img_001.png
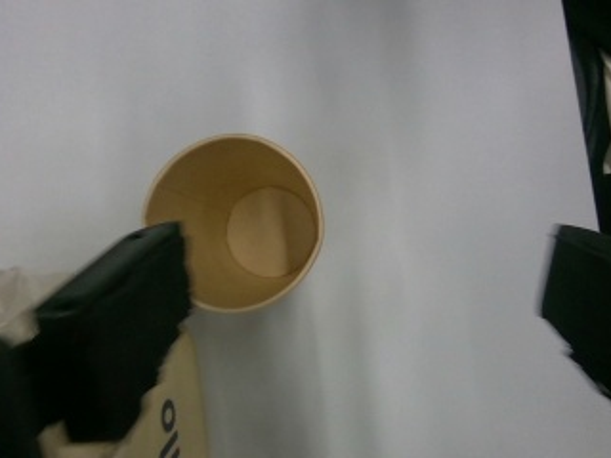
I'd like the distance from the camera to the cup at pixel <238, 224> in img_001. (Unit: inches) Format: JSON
{"estimate_in": 10}
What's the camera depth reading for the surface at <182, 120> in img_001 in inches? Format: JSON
{"estimate_in": 10}
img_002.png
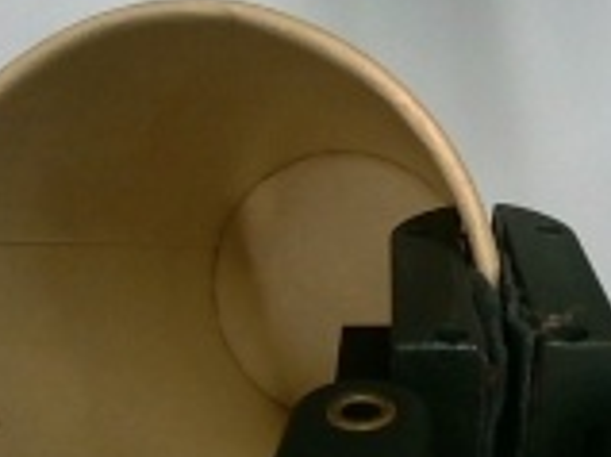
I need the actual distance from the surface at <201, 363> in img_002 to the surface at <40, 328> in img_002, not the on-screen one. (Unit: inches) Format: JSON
{"estimate_in": 2}
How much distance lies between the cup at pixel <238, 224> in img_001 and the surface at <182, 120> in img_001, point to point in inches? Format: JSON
{"estimate_in": 3}
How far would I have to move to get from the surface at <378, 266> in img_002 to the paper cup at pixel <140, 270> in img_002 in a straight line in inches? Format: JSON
{"estimate_in": 2}
